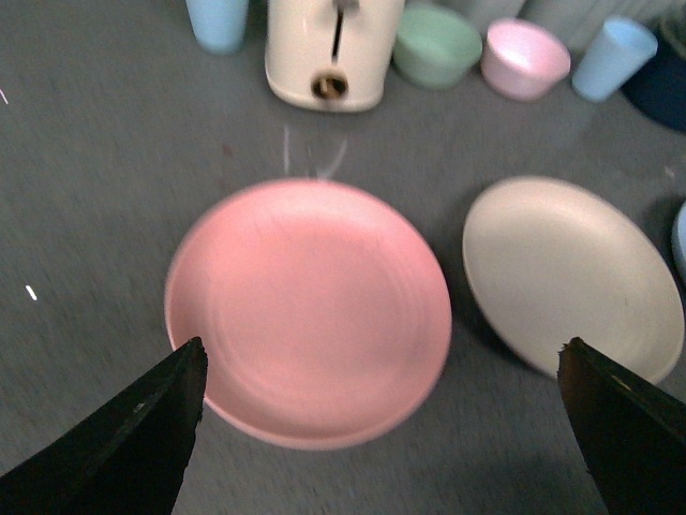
**How far does the hand need to go straight ahead to be even with the pink plate @ (311, 290) (mm)?**
230 mm or so.

**How far does the hand need to go straight ahead to be even with the cream plate @ (561, 268) (mm)?**
288 mm or so.

**Is the cream plate @ (561, 268) further left than the gripper is? True or false?**
false

**Relative to my gripper, is the pink plate @ (311, 290) on the left or the right?**
The pink plate @ (311, 290)? left.

